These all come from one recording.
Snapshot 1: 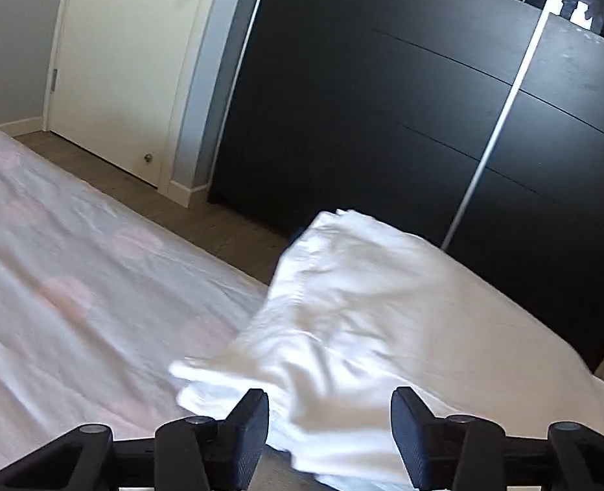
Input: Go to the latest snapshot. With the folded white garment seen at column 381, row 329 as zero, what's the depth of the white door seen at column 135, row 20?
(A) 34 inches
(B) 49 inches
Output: (B) 49 inches
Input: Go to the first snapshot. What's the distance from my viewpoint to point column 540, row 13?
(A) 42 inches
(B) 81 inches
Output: (A) 42 inches
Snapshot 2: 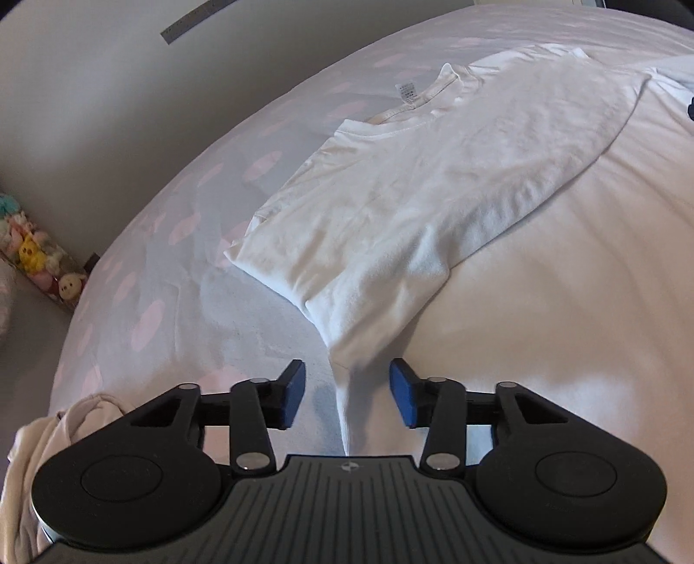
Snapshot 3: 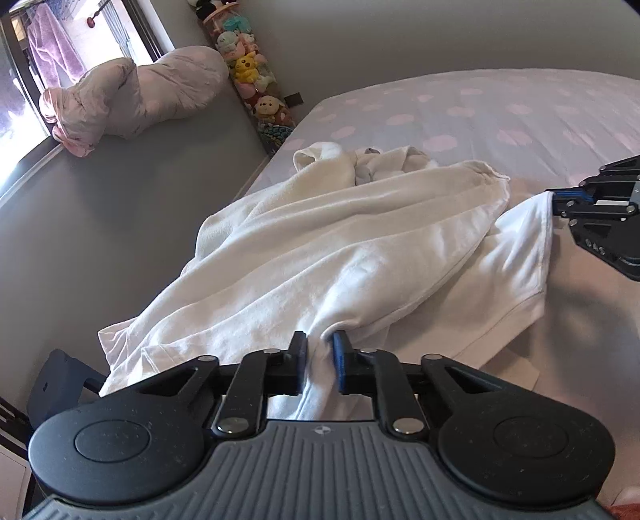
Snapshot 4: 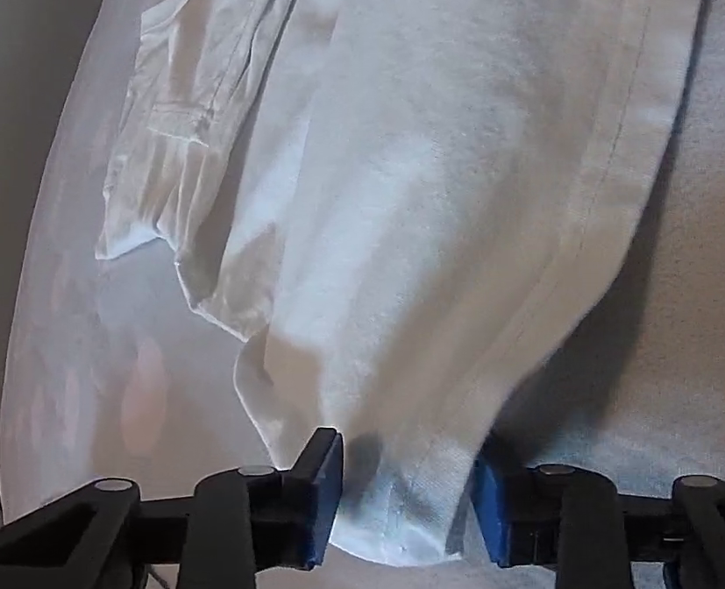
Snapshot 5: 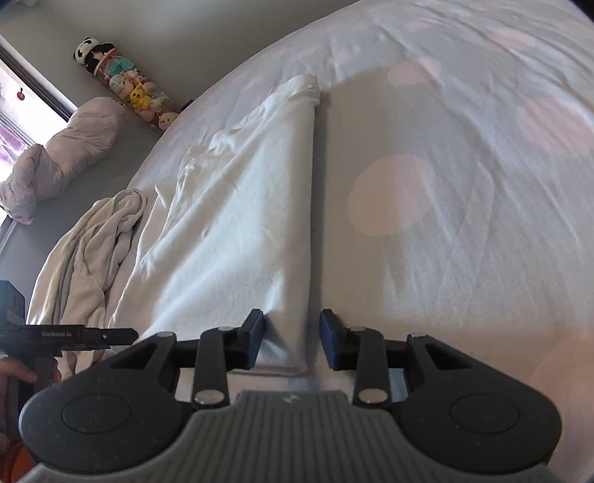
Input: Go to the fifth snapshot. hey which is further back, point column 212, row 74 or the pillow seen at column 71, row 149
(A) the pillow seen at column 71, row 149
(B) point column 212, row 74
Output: (B) point column 212, row 74
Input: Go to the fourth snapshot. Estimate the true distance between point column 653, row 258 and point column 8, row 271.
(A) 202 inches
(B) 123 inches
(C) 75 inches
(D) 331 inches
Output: (C) 75 inches
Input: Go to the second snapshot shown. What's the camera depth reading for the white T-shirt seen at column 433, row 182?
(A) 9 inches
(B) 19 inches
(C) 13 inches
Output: (A) 9 inches
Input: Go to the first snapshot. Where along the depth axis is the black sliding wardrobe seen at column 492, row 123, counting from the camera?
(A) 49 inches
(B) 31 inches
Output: (A) 49 inches
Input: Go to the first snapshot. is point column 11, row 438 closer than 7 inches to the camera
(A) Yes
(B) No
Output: (B) No
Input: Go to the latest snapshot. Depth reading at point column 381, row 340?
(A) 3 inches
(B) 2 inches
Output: (A) 3 inches
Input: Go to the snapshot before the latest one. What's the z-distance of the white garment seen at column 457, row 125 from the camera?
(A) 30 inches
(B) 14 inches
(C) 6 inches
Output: (C) 6 inches
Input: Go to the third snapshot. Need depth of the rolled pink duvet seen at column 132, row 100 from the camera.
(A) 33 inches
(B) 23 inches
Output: (A) 33 inches
